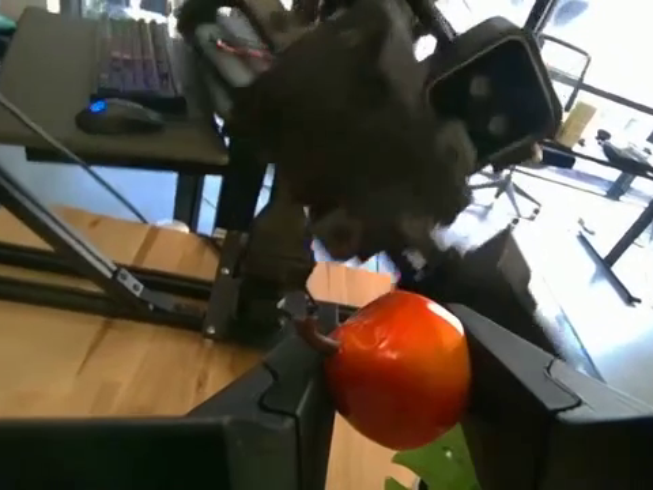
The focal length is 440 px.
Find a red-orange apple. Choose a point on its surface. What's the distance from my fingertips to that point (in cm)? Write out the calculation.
Where the fingertips would meet: at (398, 320), depth ≈ 10.9 cm
Red-orange apple: at (397, 368), depth ≈ 7.5 cm
Ahead = object depth − fingertip depth = 7.5 − 10.9 = -3.4 cm
Right of the fingertips ≈ -0.3 cm
Down from the fingertips ≈ 0.2 cm
Total distance = √(ahead² + right² + down²) = √((-3.4)² + (-0.3)² + 0.2²) = 3.4 cm
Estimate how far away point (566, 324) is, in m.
2.33
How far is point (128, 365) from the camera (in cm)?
47.2
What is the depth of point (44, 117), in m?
0.67
